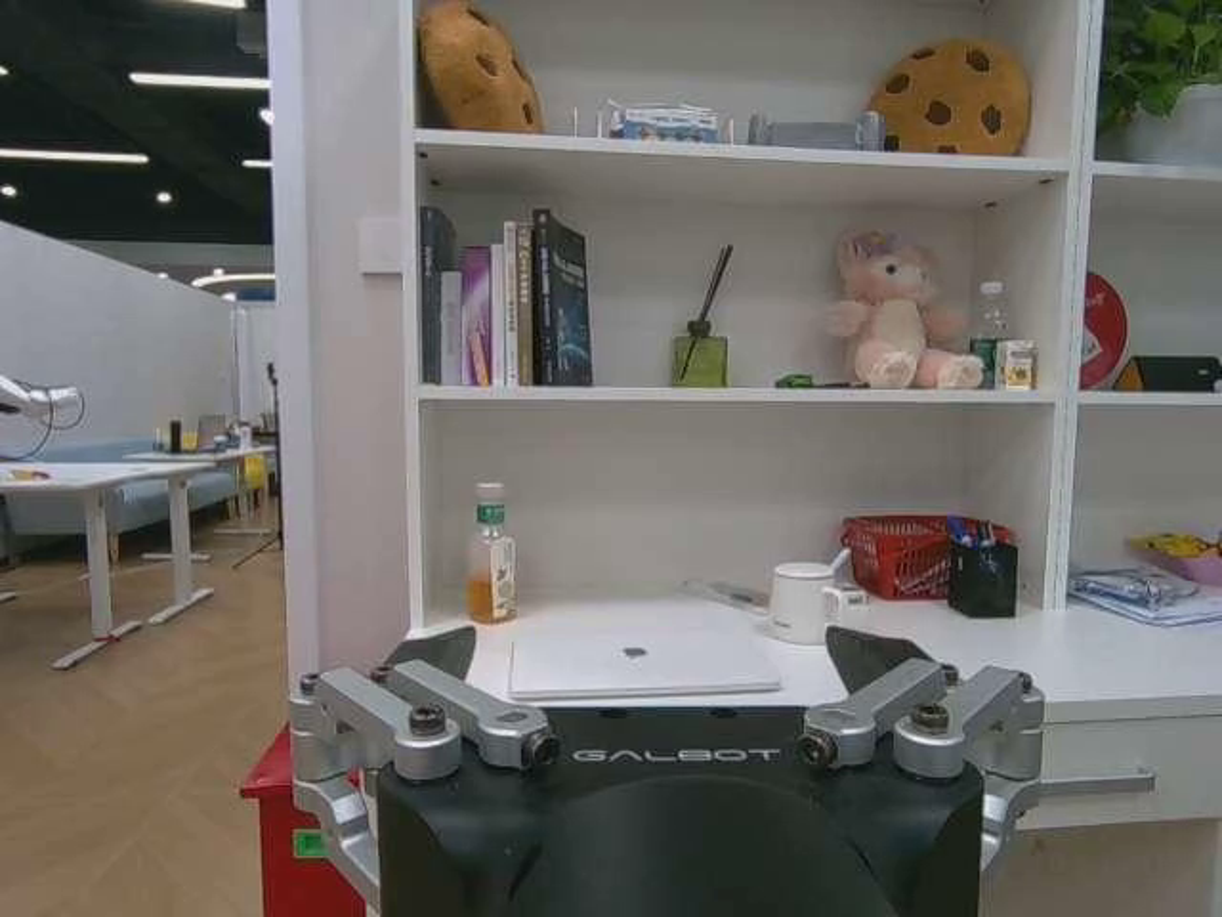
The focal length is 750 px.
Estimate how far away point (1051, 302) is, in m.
1.162
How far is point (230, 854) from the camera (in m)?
1.788
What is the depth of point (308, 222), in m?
1.238
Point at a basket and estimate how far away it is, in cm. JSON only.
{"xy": [902, 553], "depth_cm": 121.4}
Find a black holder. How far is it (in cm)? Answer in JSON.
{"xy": [982, 572], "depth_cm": 113.1}
